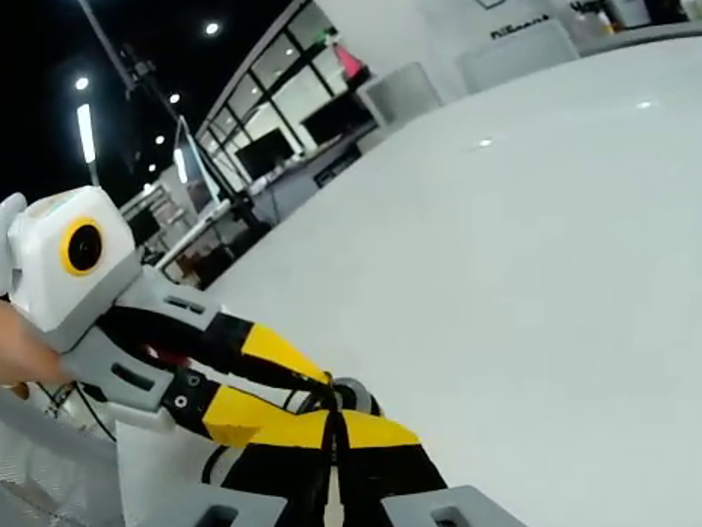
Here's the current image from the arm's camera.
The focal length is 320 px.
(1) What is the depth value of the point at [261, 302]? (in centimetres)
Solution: 37.2 centimetres
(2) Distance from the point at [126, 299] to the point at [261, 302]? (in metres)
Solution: 0.228 metres
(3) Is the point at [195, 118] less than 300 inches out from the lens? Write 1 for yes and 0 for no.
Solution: 1
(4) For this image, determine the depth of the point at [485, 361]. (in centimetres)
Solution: 13.9 centimetres
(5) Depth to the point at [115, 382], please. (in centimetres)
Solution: 11.1 centimetres
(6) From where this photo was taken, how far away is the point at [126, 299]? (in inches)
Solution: 5.8 inches
